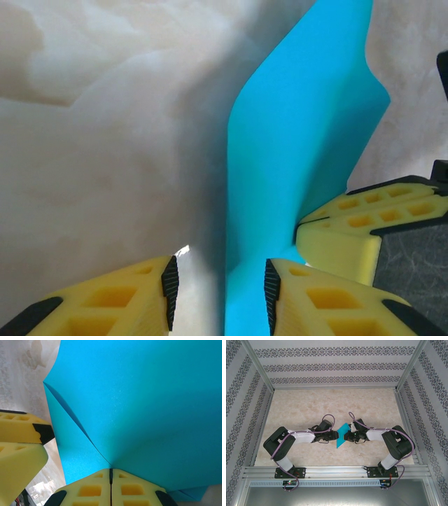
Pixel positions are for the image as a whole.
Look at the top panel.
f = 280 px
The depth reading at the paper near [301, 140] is 12.7cm.
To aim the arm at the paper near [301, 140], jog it 3.6cm right and 2.9cm up.
